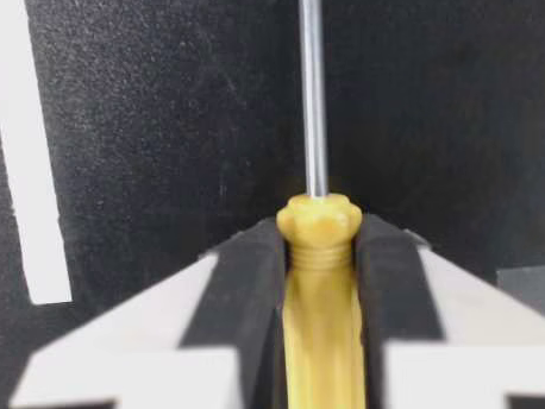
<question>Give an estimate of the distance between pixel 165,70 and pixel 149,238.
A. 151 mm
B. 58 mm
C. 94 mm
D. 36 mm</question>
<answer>D</answer>
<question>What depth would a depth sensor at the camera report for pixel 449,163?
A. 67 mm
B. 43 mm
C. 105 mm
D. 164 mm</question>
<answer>D</answer>
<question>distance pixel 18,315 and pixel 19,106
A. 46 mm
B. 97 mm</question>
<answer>A</answer>
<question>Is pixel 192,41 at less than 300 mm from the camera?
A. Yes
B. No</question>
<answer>A</answer>
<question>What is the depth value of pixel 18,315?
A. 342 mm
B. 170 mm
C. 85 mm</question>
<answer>B</answer>
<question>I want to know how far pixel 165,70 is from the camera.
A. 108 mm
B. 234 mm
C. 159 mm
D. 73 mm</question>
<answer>C</answer>
